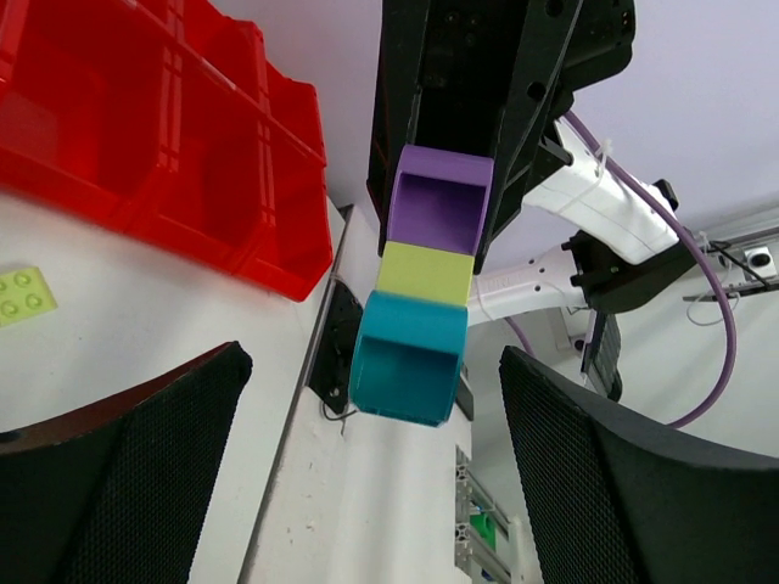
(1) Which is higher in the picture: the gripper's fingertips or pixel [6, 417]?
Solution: the gripper's fingertips
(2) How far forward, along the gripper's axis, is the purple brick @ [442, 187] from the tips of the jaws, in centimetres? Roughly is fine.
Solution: 5 centimetres
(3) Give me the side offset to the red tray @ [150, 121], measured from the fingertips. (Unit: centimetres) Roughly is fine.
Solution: left by 19 centimetres
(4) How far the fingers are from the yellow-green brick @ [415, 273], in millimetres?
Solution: 31 millimetres
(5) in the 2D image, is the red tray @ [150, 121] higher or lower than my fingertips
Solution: higher
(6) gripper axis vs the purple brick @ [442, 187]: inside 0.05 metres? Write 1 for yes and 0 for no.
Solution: 1
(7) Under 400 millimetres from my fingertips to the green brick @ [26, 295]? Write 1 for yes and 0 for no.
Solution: 1
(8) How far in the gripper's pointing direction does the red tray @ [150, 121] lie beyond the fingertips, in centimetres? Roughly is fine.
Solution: 27 centimetres
